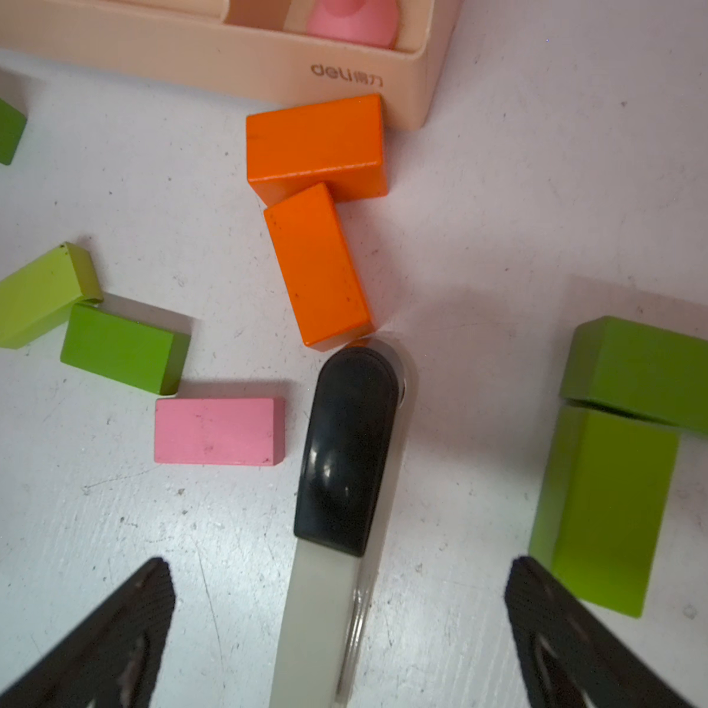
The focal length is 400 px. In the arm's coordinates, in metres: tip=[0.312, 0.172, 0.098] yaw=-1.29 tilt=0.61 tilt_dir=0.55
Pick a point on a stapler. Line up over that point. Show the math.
Stapler: pixel (348, 442)
Where the gripper would land: (367, 533)
Gap right in the picture ≈ -0.006 m
Gap up in the picture ≈ 0.028 m
Picture right, in the arm's axes = (cos(yaw), sin(yaw)) = (cos(-1.29), sin(-1.29)) = (0.277, -0.961)
Picture up, in the arm's axes = (-sin(yaw), cos(yaw)) = (0.961, 0.277)
Move = gap right × picture right + gap up × picture up = -0.006 × (0.277, -0.961) + 0.028 × (0.961, 0.277) = (0.025, 0.014) m
Target = tip + move = (0.312, 0.172) + (0.025, 0.014) = (0.337, 0.186) m
Length of the move = √(0.025² + 0.014²) = 0.029 m
Lined up before moving (within 0.02 m)? 0.029 ≥ 0.02, so no
